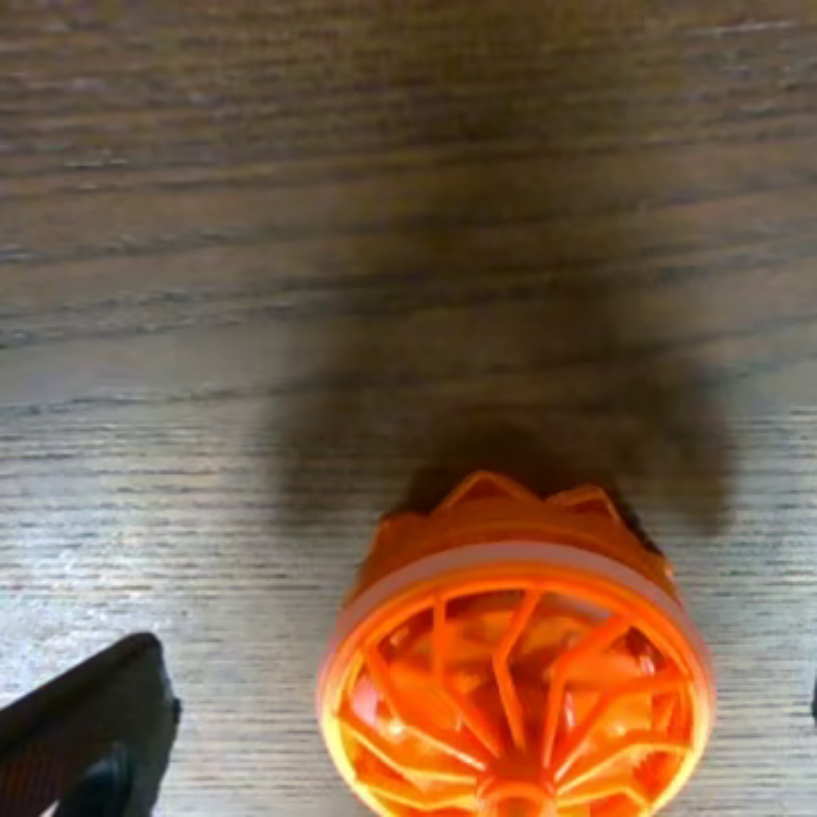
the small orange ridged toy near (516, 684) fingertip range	0.8 centimetres
